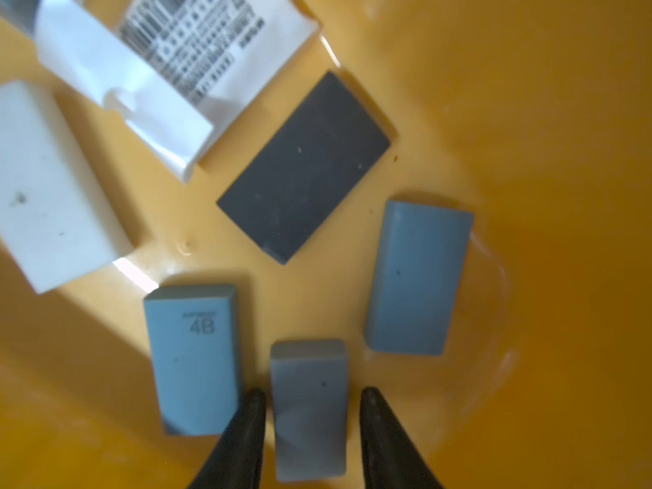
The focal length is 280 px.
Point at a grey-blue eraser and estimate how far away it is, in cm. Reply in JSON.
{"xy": [308, 411], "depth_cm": 8.8}
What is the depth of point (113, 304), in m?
0.09
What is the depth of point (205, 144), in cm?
7.4
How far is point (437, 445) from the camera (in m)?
0.10
